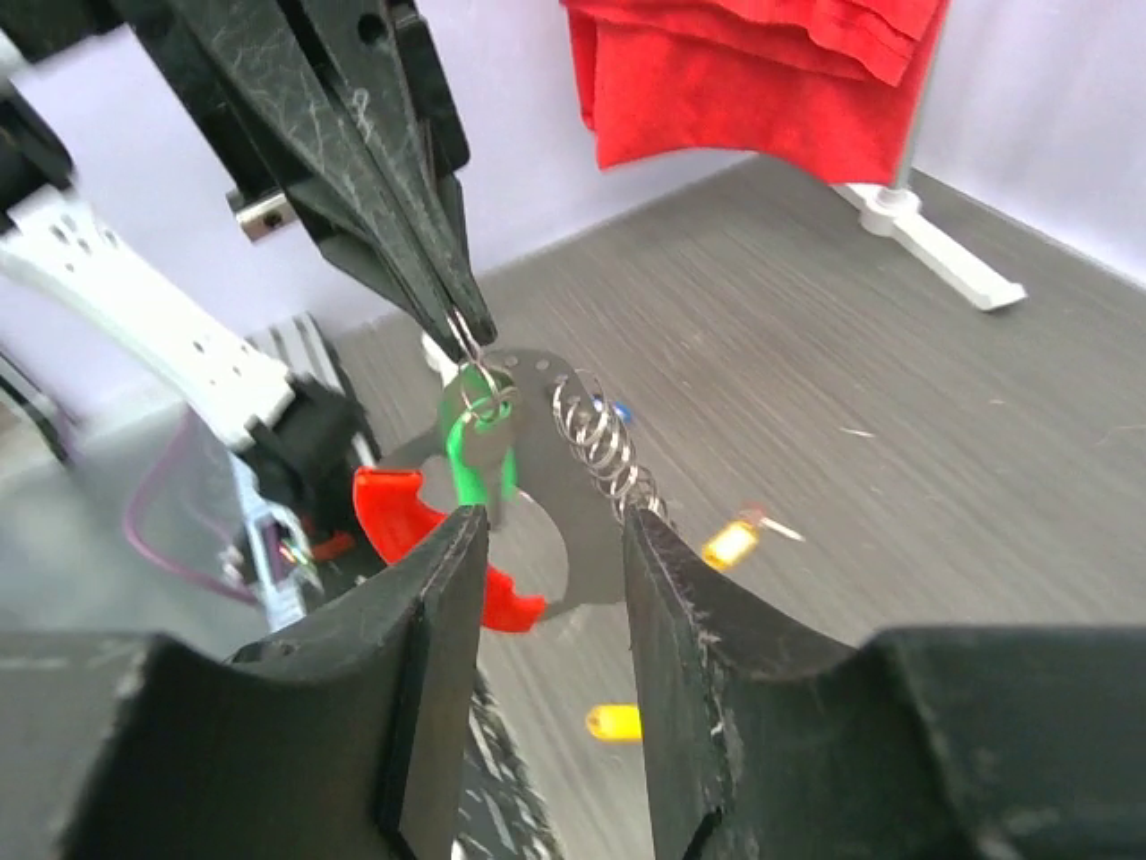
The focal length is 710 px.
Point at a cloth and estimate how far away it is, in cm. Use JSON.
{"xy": [806, 81], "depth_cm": 58.1}
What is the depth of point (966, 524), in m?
0.535
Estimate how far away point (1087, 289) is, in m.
0.668
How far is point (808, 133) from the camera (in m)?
0.614
